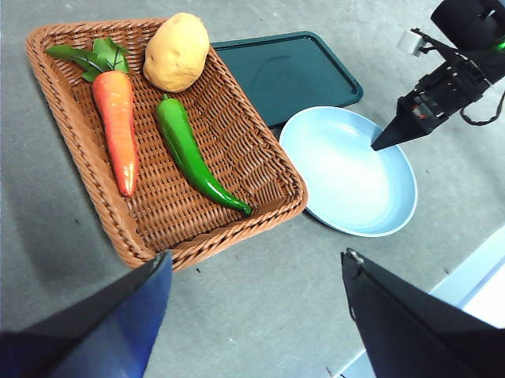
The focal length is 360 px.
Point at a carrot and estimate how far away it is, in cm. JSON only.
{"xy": [117, 119], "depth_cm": 36.3}
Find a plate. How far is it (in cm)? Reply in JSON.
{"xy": [346, 172], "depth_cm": 49.0}
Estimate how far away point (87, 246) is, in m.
0.333
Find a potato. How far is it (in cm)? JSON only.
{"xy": [176, 51], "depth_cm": 39.1}
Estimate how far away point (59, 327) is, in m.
0.078
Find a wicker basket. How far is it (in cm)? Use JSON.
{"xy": [229, 233], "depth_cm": 31.7}
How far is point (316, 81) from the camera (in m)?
0.573
